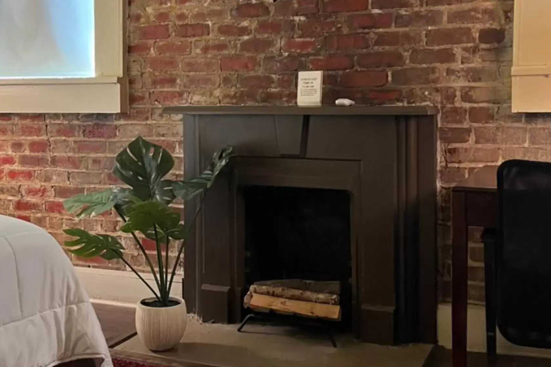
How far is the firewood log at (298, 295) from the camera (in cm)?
315.6
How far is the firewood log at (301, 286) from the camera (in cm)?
322.3
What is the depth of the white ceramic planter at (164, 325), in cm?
297.9
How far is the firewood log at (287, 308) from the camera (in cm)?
312.5
